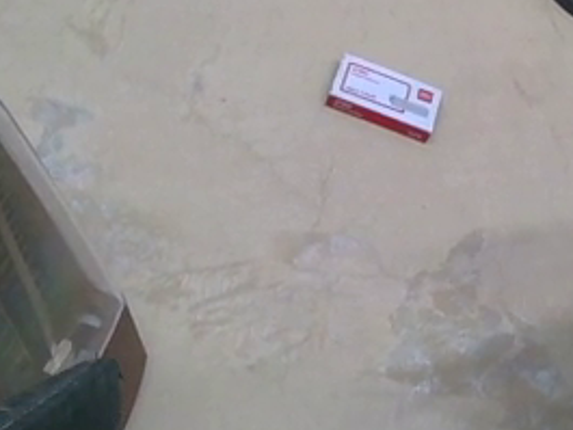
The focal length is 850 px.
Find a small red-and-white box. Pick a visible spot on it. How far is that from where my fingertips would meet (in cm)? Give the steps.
Where the fingertips would meet: at (364, 384), depth ≈ 14.8 cm
Small red-and-white box: at (370, 91), depth ≈ 52.9 cm
Ahead = object depth - fingertip depth = 52.9 - 14.8 = 38.1 cm
Right of the fingertips ≈ -1.7 cm
Down from the fingertips ≈ -12.0 cm
Total distance = √(ahead² + right² + down²) = √(38.1² + (-1.7)² + (-12.0)²) = 40.0 cm
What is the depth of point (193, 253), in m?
0.445
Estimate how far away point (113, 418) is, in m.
0.144
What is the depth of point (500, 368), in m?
0.468
